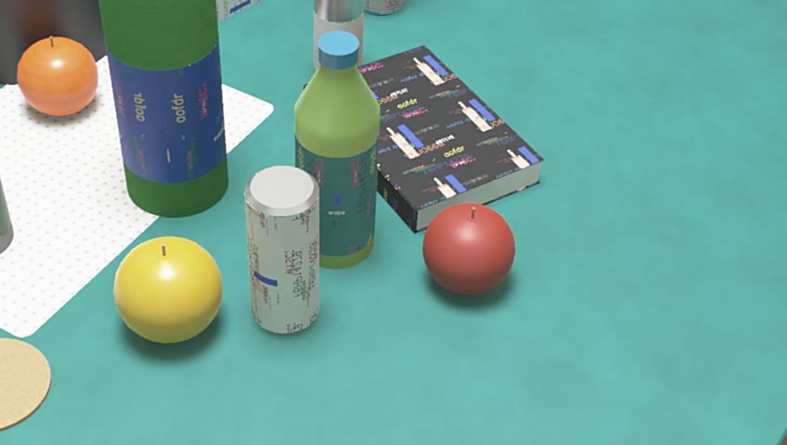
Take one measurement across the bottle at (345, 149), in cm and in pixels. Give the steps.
Physical size ≈ 6.3 cm
Endpoints: (295, 149), (378, 149)
Apparent size = 378 - 295 = 83 px
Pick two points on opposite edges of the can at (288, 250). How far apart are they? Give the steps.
Physical size ≈ 5.1 cm
Endpoints: (248, 250), (318, 250)
Apparent size = 318 - 248 = 70 px
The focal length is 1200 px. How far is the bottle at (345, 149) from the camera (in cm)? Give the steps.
Distance = focal length × physical size / apparent size = 1200 × 6.3 / 83 = 91.1 cm
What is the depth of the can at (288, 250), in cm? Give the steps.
Distance = focal length × physical size / apparent size = 1200 × 5.1 / 70 = 87.4 cm
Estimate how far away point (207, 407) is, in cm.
87.6
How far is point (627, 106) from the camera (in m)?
1.156
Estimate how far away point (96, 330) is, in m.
0.924
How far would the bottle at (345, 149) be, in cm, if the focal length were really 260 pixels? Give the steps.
Distance = focal length × physical size / apparent size = 260 × 6.3 / 83 = 19.7 cm
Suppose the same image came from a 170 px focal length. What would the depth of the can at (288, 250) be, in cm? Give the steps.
Distance = focal length × physical size / apparent size = 170 × 5.1 / 70 = 12.4 cm
